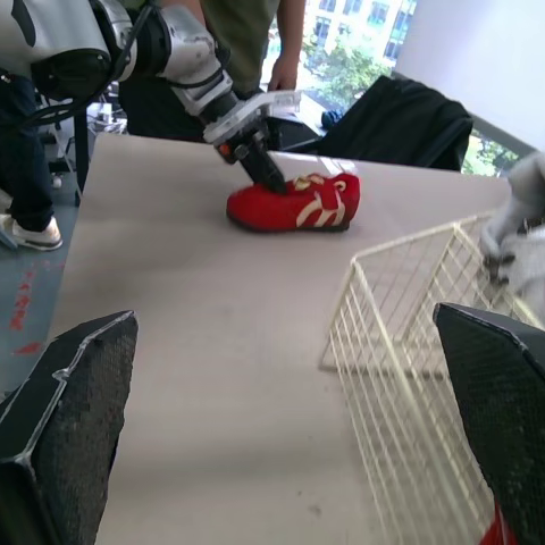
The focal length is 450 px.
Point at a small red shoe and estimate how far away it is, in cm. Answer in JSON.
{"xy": [319, 203], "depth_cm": 49.4}
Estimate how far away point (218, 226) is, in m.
0.495
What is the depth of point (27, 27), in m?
0.291
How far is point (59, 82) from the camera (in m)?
0.322
